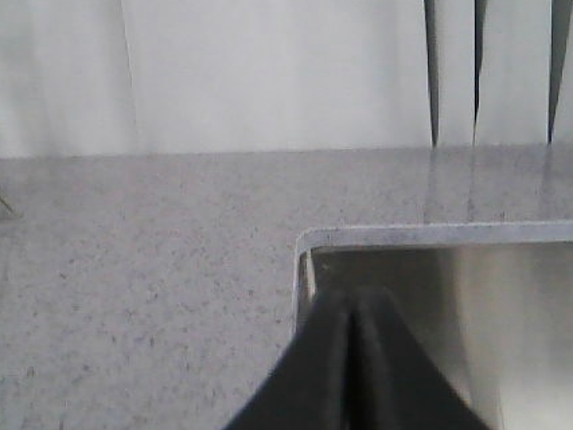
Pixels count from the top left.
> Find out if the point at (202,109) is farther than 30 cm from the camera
yes
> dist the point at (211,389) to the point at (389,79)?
Around 35.7 cm, point to point.
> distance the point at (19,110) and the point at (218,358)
About 38.1 cm.
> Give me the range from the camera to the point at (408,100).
Roughly 58.5 cm.
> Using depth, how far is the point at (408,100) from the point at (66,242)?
My estimate is 31.2 cm.
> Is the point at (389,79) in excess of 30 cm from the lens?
yes
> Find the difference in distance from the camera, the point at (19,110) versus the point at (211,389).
The point at (19,110) sits 29.4 cm further back.
